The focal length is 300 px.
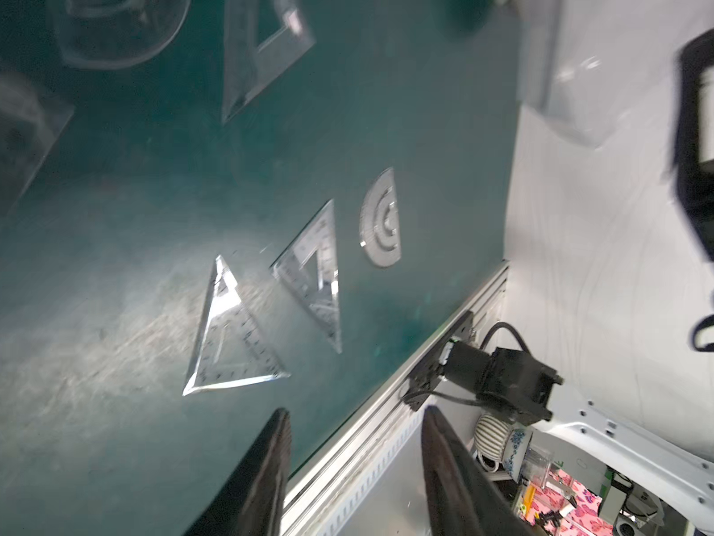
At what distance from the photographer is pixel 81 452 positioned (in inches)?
6.07

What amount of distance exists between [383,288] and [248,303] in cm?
15.7

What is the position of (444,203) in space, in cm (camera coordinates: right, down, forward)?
(11.3, -7.8, 38.8)

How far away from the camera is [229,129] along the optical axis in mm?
169

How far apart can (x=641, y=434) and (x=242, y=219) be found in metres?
0.499

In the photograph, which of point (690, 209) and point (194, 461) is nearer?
point (690, 209)

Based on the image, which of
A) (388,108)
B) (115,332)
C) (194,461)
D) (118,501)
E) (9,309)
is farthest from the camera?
(388,108)

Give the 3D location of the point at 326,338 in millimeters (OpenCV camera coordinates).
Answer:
(-28, 60, 275)

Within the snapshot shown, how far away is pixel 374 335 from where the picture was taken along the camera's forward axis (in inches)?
13.19

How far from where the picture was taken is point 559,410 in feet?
1.273

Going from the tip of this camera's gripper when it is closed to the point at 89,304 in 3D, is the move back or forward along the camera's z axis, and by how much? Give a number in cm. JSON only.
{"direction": "forward", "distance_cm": 4.5}

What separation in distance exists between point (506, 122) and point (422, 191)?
26.2 cm

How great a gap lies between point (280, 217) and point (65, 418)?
148 millimetres

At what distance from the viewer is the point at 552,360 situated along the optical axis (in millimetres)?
696

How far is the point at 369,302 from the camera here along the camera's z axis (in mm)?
313

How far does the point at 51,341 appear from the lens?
0.134 m

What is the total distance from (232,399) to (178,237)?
0.380 feet

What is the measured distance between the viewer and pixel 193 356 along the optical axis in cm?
18.6

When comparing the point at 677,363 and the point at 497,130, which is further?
the point at 677,363

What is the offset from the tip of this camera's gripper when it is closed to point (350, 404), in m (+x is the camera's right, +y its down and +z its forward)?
(-0.007, 0.092, 0.235)

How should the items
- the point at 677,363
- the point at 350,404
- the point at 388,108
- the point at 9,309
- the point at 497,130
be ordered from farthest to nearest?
the point at 677,363, the point at 497,130, the point at 350,404, the point at 388,108, the point at 9,309

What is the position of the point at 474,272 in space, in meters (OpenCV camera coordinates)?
(0.205, 0.006, 0.528)

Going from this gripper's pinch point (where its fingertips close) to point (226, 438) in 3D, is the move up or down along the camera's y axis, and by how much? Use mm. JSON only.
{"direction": "down", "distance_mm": 67}

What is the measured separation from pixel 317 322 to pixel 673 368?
2.226 feet

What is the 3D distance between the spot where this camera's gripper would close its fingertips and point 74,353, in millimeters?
141

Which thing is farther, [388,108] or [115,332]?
[388,108]

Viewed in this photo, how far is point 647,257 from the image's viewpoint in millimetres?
519
